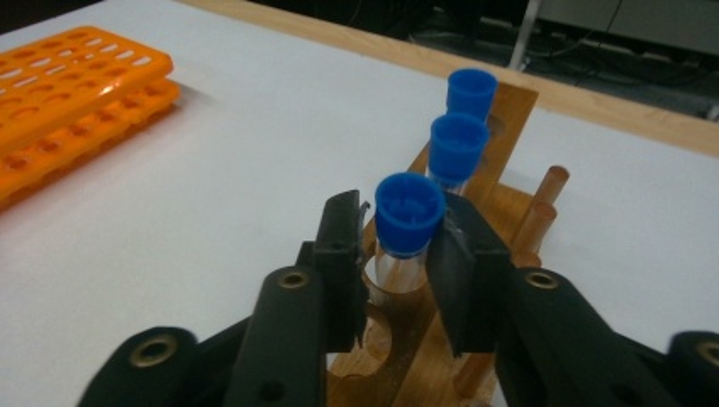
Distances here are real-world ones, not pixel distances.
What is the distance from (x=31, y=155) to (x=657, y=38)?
1.743m

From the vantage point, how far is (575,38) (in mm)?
1792

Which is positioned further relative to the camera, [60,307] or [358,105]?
[358,105]

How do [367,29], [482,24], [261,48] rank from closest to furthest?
1. [261,48]
2. [367,29]
3. [482,24]

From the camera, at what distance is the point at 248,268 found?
0.723ft

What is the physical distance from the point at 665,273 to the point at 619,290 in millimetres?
35

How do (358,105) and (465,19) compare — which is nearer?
(358,105)

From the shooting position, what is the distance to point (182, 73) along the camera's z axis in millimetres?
381

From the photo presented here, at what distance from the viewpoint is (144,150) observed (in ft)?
0.975

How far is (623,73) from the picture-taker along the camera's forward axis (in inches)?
63.73

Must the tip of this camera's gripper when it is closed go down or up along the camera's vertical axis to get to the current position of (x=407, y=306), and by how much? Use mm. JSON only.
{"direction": "down", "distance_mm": 21}

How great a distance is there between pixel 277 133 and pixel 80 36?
211 mm

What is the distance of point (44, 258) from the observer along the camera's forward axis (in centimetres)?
22.6

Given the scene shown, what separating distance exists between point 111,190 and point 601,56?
208.5 cm

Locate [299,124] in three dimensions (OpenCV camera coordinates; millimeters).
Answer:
(-52, -68, 320)

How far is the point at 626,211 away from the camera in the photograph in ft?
0.827

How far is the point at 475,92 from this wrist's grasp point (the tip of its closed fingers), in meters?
0.056

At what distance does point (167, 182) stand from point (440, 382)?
22.8 centimetres

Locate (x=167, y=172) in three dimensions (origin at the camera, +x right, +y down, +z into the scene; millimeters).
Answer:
(-145, -23, 279)

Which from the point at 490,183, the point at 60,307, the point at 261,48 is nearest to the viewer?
the point at 490,183

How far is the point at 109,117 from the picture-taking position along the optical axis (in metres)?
0.290

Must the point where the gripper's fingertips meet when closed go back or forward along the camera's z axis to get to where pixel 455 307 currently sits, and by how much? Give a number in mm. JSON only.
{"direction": "back", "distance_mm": 36}

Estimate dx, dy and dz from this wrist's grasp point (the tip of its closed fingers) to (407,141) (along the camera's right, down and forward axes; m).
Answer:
(0.031, -0.057, 0.191)

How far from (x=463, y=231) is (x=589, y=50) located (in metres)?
2.146

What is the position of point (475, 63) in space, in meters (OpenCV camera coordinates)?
(0.139, -0.166, 0.437)

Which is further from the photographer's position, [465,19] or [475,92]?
[465,19]

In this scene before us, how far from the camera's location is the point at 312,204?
256 mm
